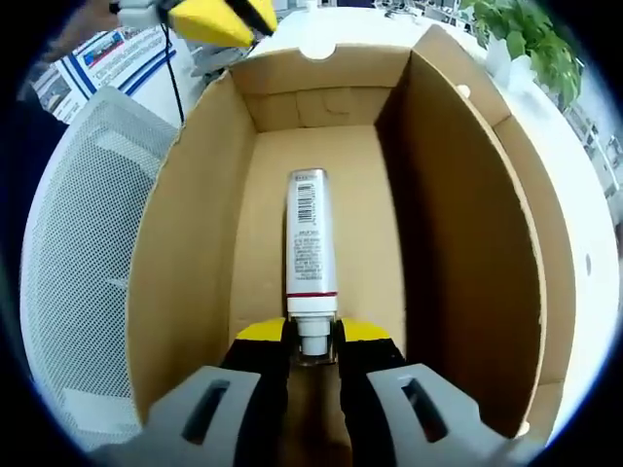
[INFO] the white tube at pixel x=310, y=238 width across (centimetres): 2.7
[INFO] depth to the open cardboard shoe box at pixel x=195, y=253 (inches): 4.0
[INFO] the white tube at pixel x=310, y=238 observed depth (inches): 4.5
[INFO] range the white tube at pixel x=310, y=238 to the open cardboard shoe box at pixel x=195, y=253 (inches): 2.6
